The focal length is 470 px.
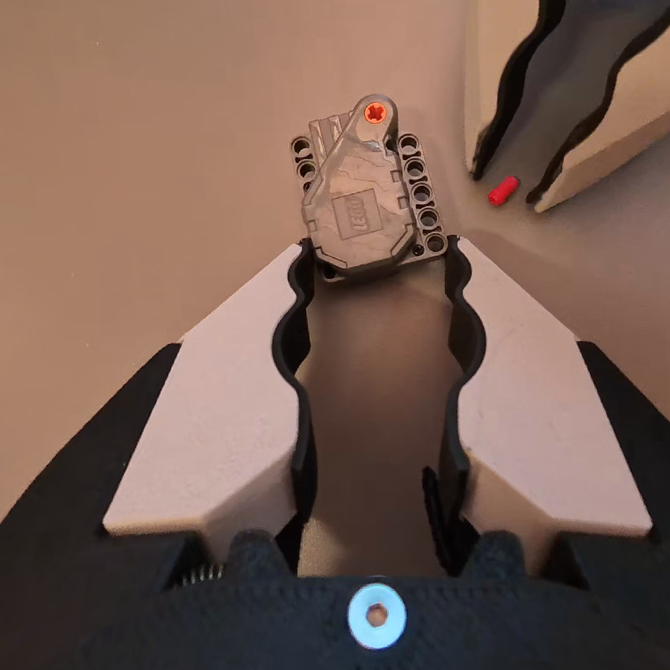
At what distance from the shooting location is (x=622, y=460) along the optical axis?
6.8 cm

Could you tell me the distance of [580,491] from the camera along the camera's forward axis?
65mm

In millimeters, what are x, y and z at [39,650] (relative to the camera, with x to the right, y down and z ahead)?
(-31, 33, 57)

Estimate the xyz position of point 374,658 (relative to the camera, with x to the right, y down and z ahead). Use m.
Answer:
(0.004, 0.032, 0.049)

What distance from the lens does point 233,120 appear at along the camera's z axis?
0.162 m

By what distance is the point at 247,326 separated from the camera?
0.100 m

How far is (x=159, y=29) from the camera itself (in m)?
0.167

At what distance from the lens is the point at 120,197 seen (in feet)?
0.549

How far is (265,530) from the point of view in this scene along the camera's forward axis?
0.076 metres

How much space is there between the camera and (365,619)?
0.179 ft

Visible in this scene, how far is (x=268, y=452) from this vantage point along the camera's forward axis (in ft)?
0.244
